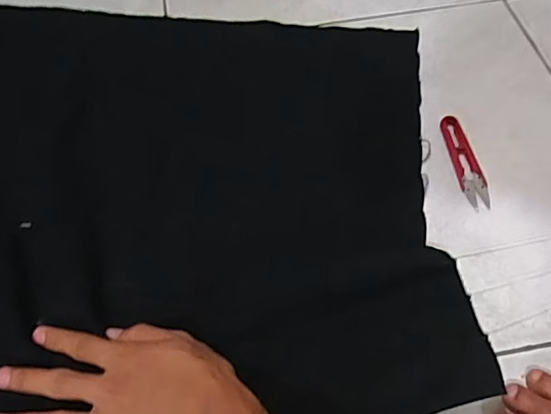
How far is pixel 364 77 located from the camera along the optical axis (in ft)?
1.886

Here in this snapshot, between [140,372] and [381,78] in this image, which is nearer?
[140,372]

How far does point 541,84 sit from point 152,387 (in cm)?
48.2

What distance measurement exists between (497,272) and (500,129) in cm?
15.6

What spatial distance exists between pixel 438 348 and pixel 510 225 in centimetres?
15.7

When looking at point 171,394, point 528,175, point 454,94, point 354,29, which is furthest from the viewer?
point 354,29

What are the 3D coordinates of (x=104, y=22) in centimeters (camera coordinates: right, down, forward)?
(-20.0, -21.5, 60.6)

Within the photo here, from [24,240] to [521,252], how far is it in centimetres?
43.2

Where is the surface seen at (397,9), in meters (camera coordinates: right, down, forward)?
(0.142, -0.231, 0.607)

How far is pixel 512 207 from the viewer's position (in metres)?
0.464

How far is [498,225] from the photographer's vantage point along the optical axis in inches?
17.92

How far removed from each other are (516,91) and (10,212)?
1.665 feet

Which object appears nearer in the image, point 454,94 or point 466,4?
point 454,94

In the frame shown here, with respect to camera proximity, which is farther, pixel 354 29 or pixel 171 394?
pixel 354 29

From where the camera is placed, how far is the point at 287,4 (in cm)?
60.0

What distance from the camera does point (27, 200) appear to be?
0.473 meters

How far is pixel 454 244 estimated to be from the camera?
44.4 cm

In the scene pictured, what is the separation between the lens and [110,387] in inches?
14.16

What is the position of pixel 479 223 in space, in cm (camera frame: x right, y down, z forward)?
(17.9, 1.5, 45.6)

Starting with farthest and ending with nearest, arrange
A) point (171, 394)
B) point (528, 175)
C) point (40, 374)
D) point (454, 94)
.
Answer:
point (454, 94) → point (528, 175) → point (40, 374) → point (171, 394)

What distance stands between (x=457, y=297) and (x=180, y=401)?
0.204m

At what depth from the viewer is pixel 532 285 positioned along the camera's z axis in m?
0.429

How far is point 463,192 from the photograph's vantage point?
472 millimetres
